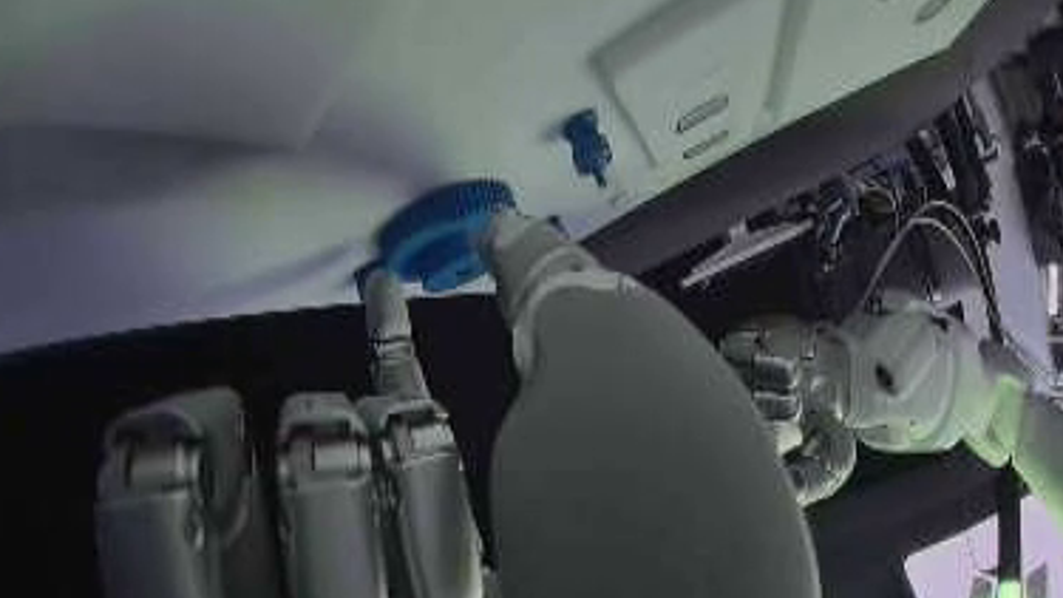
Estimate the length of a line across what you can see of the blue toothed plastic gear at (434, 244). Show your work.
Real size ~ 3.9 cm
Opposite edges: (417, 279), (465, 183)
Apparent size = sqrt((465 - 417)**2 + (279 - 183)**2) = 107 px
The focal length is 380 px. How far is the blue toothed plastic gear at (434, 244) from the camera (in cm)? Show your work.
Distance from the camera = focal length * real size / apparent size = 380 * 3.9 / 107 = 13.9 cm
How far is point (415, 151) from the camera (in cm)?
10.6
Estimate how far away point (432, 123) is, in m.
0.097
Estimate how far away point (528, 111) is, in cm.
10.9
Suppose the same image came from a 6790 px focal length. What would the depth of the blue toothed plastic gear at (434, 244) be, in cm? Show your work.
Distance from the camera = focal length * real size / apparent size = 6790 * 3.9 / 107 = 247.5 cm
